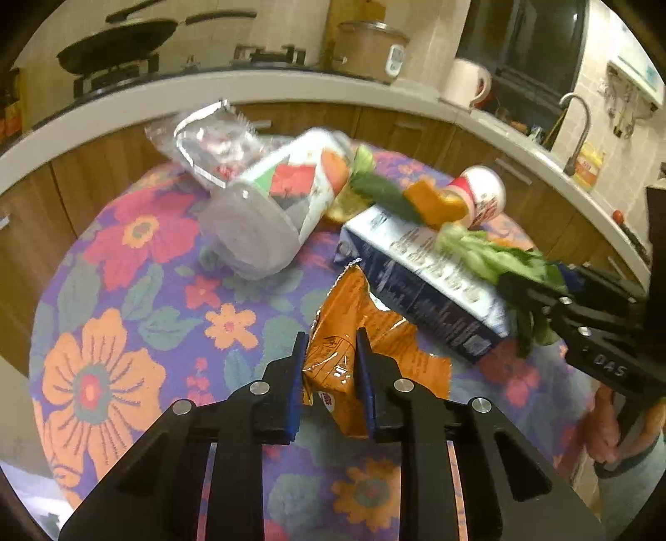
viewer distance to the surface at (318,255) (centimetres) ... 19.9
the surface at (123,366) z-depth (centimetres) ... 10.9
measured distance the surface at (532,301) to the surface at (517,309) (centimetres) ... 1.7
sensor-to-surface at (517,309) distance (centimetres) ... 13.4
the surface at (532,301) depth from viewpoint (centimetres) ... 11.9
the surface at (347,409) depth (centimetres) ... 9.7
